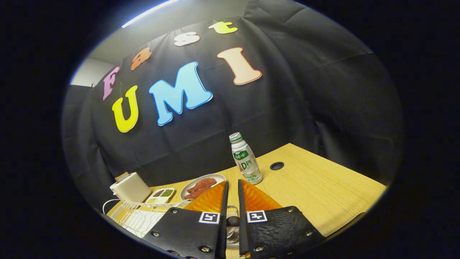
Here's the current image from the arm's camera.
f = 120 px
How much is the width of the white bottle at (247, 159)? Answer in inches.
approx. 2.3 in
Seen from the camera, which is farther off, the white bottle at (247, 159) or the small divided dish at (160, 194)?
the small divided dish
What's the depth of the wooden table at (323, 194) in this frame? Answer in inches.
approx. 7.0 in
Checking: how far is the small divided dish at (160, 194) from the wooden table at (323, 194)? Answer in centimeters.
approx. 64.4 cm
